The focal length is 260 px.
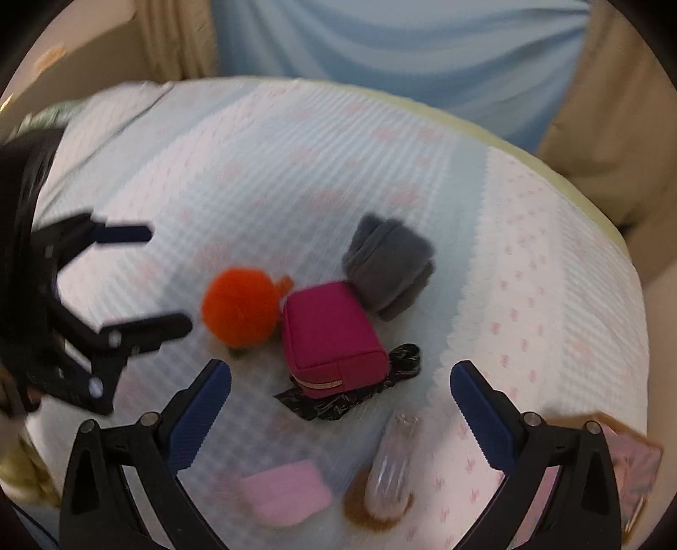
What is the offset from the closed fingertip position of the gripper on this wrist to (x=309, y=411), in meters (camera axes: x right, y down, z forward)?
(-0.027, 0.072, 0.077)

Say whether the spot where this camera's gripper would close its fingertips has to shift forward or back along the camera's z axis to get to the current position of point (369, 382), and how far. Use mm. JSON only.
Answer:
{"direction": "forward", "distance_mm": 62}

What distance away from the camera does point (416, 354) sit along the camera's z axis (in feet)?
0.71

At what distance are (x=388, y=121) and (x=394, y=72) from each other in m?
0.40

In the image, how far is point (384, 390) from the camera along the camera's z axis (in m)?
0.23

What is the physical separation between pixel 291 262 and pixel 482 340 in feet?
0.74

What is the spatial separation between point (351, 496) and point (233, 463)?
111 millimetres

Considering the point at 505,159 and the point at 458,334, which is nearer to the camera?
the point at 458,334

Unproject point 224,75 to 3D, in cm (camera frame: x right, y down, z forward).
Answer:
(-49.0, -89.2, 75.1)

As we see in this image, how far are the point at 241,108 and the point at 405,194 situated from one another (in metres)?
0.42

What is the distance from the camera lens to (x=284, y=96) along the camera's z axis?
470 millimetres

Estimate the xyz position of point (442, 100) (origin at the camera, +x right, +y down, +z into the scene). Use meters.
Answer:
(0.320, -0.578, 0.615)

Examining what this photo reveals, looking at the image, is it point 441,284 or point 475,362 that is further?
point 441,284

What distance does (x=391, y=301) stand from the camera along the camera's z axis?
22.3 centimetres

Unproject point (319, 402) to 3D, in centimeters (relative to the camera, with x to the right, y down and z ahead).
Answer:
(-1.7, 9.8, 20.3)

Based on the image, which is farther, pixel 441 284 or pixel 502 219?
pixel 502 219

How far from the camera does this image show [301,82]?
0.51 m

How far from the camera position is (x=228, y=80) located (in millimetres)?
556

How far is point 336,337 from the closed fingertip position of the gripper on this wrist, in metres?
0.06

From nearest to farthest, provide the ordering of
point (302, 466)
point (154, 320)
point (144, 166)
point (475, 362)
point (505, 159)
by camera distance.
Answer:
point (154, 320)
point (302, 466)
point (475, 362)
point (144, 166)
point (505, 159)

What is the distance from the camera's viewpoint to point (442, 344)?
0.809 ft

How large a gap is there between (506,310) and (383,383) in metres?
0.18

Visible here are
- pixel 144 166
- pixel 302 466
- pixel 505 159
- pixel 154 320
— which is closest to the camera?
pixel 154 320

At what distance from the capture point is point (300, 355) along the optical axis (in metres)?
0.18

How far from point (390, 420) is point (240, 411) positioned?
5.45 inches

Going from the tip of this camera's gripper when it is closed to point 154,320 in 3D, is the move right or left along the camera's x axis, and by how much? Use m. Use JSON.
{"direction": "left", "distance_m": 0.106}

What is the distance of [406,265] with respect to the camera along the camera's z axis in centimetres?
20.4
